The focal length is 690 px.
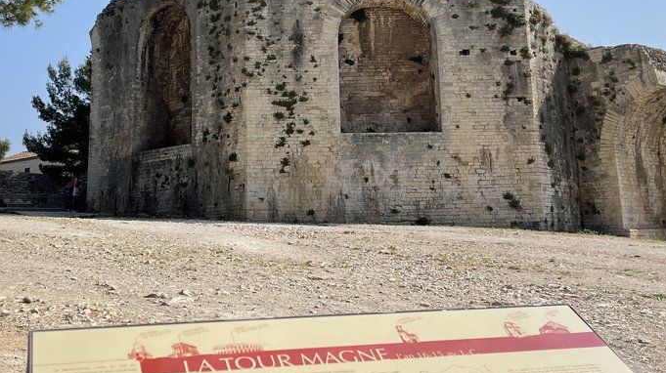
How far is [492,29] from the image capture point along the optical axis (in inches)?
582

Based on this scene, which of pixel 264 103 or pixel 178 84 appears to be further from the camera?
pixel 178 84

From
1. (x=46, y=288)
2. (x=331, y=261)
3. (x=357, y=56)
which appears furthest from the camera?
(x=357, y=56)

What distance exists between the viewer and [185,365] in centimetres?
229

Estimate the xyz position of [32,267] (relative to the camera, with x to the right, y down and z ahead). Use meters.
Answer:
(-3.10, 0.83, 7.07)

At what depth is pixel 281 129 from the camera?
44.8ft

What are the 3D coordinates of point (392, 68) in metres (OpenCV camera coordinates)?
(1.36, -2.72, 15.82)

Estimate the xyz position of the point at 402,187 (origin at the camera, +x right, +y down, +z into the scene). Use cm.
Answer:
(138, 2, 1398)

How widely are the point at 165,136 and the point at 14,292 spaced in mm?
10942

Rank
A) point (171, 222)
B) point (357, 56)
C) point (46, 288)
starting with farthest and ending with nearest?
1. point (357, 56)
2. point (171, 222)
3. point (46, 288)

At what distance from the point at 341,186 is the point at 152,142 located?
5.21 meters

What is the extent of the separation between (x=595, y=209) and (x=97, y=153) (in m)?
11.8

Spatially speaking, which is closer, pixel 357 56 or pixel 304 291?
pixel 304 291

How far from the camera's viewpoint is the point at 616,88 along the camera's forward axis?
1585 cm

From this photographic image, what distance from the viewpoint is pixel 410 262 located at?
8279mm

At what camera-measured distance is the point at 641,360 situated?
16.0 feet

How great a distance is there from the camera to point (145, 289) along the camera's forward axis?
20.5 feet

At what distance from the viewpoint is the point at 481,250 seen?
9.43 m

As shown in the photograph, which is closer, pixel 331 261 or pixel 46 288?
pixel 46 288

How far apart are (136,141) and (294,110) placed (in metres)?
4.38

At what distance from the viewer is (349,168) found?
13.8 m

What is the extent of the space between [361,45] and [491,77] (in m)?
3.04

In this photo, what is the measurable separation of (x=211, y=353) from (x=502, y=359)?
105cm
